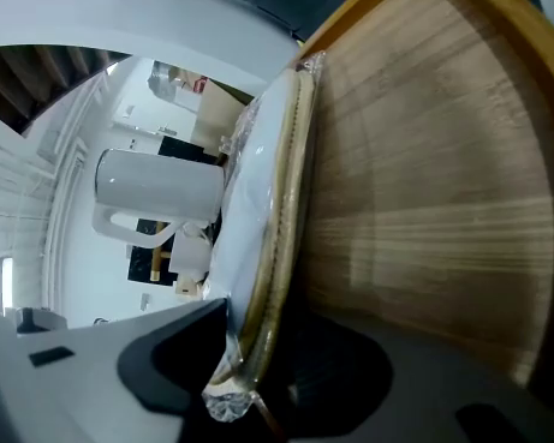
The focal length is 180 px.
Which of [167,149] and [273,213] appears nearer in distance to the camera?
[273,213]

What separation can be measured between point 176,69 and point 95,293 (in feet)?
11.215

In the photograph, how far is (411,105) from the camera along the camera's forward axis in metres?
0.065

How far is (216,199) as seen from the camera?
36.0 cm

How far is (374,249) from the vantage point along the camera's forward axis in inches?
3.04

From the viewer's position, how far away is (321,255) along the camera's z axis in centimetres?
10.5

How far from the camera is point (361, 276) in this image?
0.264 feet

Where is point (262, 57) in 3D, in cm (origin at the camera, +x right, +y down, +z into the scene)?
(-3.8, -58.1, 50.8)

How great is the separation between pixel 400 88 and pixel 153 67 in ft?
6.786

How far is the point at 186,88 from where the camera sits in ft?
3.249

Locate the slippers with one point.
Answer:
(264, 209)

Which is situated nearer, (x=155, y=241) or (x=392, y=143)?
(x=392, y=143)

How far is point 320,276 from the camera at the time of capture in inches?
4.08

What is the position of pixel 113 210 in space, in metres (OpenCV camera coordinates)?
(-0.317, -0.020, 0.275)

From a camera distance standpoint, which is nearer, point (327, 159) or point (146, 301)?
point (327, 159)

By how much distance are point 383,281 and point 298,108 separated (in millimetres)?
119

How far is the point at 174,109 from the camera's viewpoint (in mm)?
2672

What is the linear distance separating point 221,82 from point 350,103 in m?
0.633
